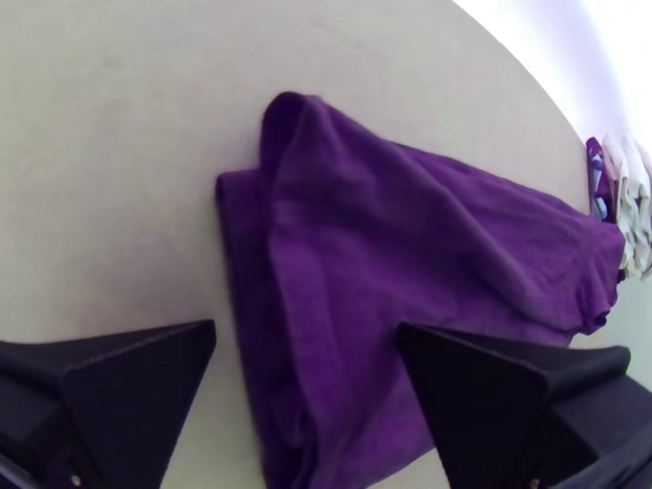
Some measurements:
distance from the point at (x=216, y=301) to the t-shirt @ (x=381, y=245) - 7cm
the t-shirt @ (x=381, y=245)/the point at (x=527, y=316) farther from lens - the point at (x=527, y=316)
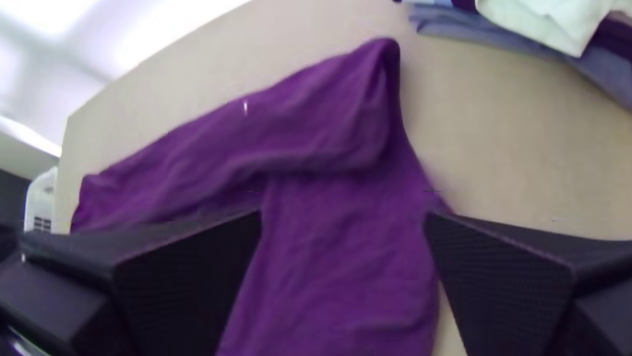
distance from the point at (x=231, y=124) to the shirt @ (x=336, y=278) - 18cm
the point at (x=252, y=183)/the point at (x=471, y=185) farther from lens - the point at (x=252, y=183)
